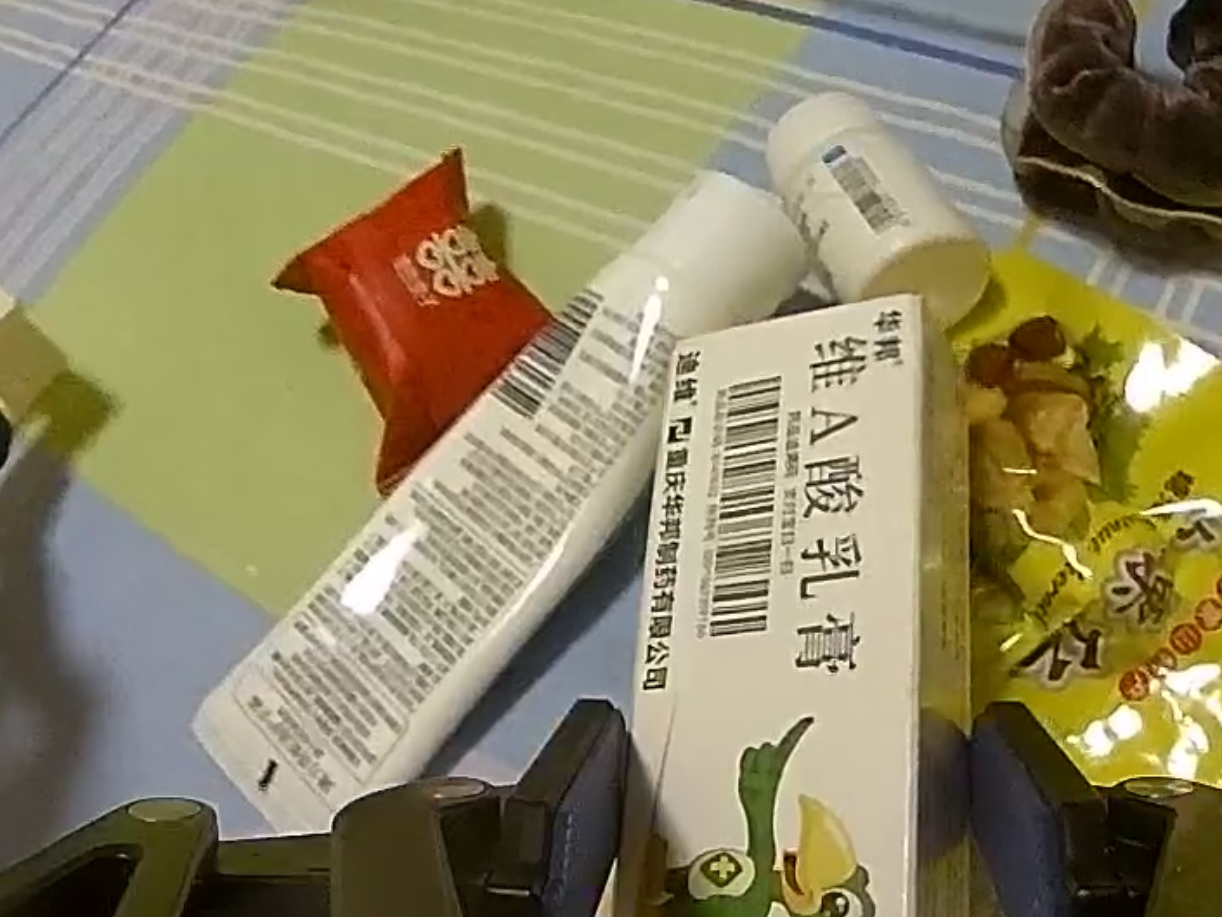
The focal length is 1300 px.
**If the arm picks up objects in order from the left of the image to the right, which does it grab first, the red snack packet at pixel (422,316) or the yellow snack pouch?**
the red snack packet

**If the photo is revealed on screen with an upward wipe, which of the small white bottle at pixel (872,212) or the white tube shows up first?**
the white tube

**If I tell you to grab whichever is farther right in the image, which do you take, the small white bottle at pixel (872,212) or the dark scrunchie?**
the dark scrunchie

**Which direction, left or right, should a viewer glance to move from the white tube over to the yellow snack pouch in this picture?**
right

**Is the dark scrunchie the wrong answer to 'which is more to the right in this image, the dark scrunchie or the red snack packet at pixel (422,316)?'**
no

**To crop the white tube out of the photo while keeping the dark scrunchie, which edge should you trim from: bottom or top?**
bottom

